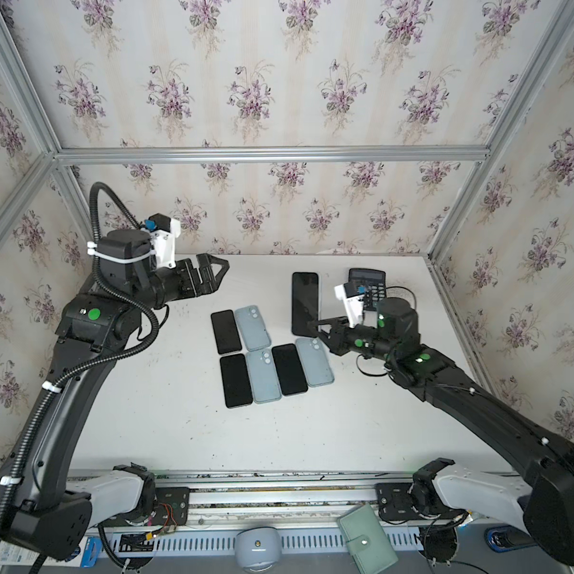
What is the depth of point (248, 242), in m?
1.243
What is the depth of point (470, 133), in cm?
97.6
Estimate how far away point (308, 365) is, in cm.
95.3
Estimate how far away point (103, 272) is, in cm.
47.0
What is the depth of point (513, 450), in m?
0.456
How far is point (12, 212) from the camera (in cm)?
77.0
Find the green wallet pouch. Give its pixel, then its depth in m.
(364, 535), 0.700 m
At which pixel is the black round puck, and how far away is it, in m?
(440, 543), 0.708 m
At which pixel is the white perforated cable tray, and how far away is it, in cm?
(299, 539), 70.9 cm
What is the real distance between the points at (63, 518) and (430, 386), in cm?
52.8
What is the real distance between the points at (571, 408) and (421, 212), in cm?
67.3
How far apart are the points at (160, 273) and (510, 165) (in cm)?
97.3
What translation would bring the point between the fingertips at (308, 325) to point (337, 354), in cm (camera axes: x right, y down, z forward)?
4.5, 4.8, -9.1
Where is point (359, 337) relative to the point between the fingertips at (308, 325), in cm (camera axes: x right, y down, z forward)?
8.7, 1.5, -9.4
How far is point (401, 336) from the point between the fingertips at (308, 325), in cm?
22.1
